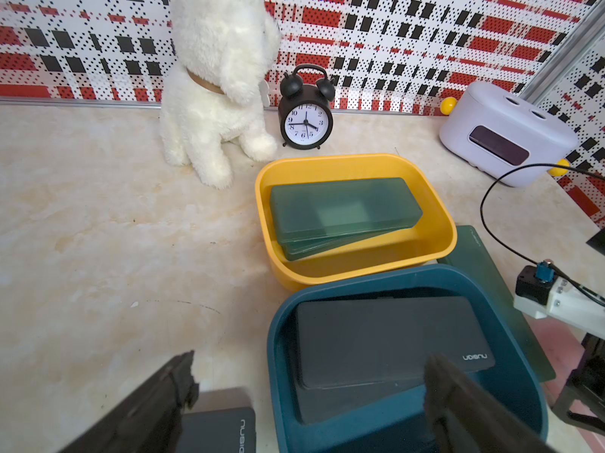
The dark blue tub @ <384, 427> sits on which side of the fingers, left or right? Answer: Measured against the claw, the dark blue tub @ <384, 427> lies right.
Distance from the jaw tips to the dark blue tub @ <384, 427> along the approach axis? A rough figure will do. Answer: Ignoring sideways offset, the dark blue tub @ <384, 427> is ahead of the fingertips along the approach axis by 0.07 m.
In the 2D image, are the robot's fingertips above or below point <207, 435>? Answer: The robot's fingertips appear above point <207, 435> in the 2D image.
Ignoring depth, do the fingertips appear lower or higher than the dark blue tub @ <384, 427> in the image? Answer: The fingertips are higher in the image.
